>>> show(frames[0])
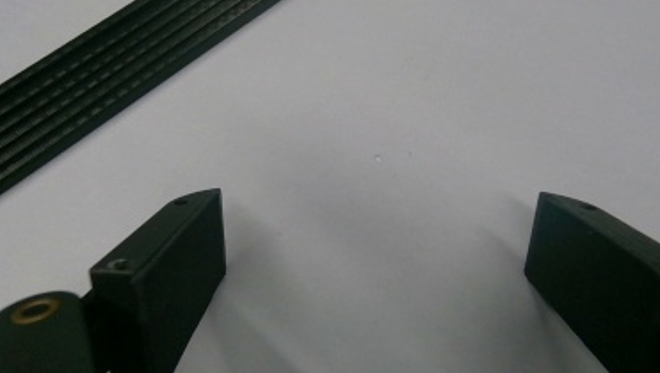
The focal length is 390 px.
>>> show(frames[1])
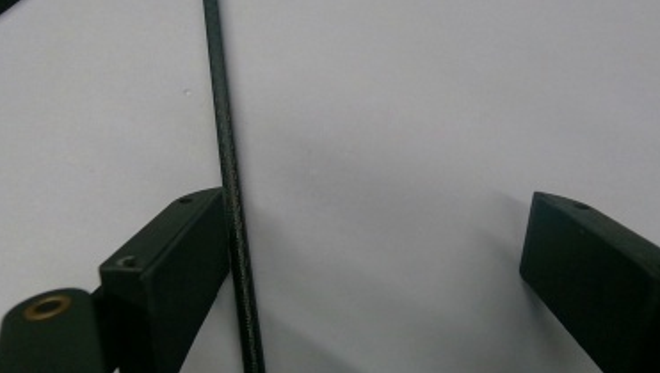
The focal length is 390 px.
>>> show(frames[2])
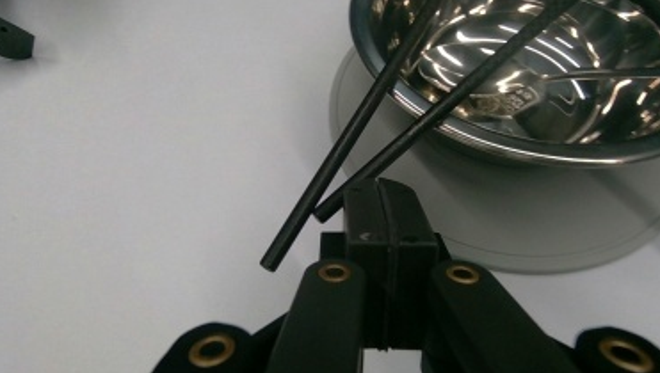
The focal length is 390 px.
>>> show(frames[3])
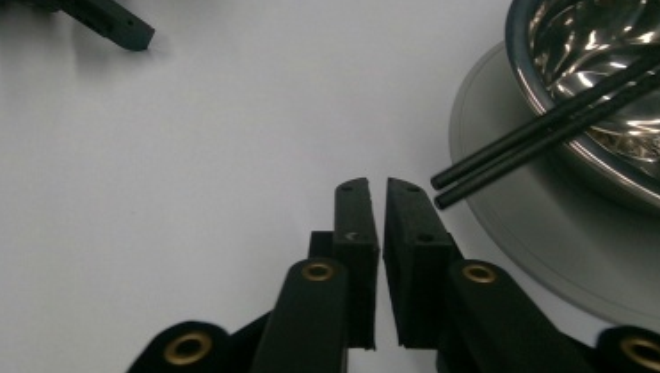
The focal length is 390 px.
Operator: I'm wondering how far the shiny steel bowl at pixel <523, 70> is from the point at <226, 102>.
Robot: 139 mm
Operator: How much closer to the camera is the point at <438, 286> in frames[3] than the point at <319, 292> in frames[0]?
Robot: 26 mm
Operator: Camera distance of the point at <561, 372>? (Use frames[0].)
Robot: 92 mm
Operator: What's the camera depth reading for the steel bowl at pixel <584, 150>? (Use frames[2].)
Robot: 108 mm
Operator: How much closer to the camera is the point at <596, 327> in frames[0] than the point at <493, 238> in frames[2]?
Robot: 77 mm
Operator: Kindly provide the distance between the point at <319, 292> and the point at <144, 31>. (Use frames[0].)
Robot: 113 mm
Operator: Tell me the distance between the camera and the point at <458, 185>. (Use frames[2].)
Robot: 159 mm
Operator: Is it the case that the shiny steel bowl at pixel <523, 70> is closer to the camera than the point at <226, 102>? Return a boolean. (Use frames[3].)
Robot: true
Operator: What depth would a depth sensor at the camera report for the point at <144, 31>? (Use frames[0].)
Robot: 140 mm
